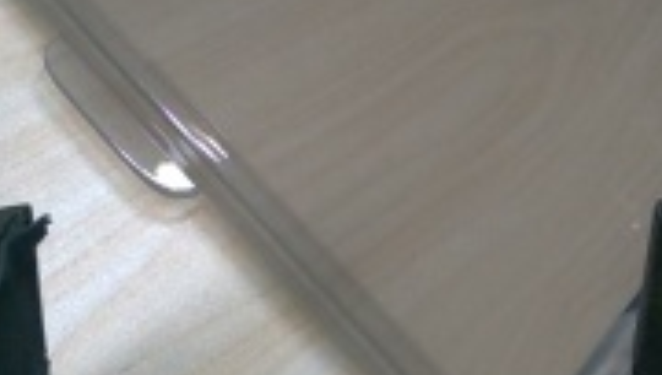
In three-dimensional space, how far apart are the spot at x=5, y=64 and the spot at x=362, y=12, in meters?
Roughly 0.096 meters.
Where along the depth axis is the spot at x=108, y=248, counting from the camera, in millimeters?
Roughly 145 millimeters.
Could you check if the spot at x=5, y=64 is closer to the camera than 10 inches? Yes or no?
Yes.
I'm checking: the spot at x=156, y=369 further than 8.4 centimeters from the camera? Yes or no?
Yes.
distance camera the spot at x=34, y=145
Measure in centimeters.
Roughly 14.9 centimeters.
